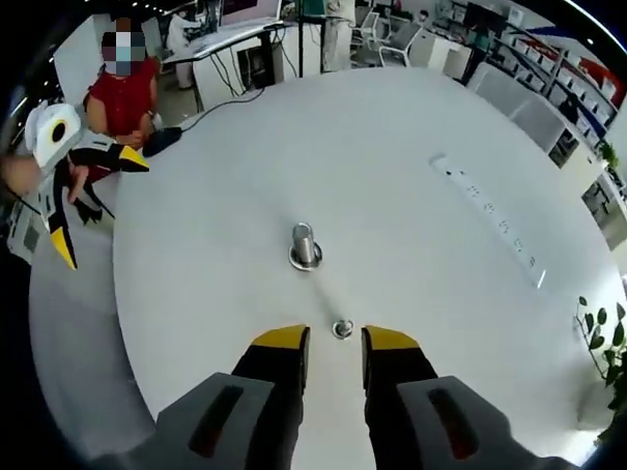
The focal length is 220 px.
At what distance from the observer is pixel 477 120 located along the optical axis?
0.440 m

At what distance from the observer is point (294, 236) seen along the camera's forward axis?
199mm

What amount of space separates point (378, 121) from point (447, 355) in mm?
430

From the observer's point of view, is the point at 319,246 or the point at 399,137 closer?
the point at 319,246

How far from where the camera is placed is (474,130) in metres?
0.407

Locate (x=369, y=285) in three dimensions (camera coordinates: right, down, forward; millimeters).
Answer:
(63, 57, 241)

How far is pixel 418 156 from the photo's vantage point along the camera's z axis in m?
0.345

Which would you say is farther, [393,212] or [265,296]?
[393,212]

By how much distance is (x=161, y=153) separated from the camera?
1.283ft

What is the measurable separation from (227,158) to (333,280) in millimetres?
279

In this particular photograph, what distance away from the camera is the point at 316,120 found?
0.401 meters

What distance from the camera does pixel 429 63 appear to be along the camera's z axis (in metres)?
1.954

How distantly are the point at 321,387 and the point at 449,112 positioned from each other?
66.1 centimetres

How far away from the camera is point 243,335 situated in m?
0.217

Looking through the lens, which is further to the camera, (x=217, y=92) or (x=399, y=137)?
(x=217, y=92)

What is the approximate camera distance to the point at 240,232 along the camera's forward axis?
0.921 feet

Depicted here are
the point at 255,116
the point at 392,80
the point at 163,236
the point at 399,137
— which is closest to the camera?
the point at 163,236

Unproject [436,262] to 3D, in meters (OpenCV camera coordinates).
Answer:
(0.157, 0.036, 0.249)

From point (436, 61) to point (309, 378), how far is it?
11.444ft

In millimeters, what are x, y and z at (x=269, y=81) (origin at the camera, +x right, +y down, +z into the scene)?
(-548, -1844, 2144)

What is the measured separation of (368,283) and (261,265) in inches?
4.99

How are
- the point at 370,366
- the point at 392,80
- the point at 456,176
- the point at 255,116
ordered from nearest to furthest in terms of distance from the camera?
the point at 370,366 → the point at 456,176 → the point at 255,116 → the point at 392,80

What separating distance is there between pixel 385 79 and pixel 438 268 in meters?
0.610
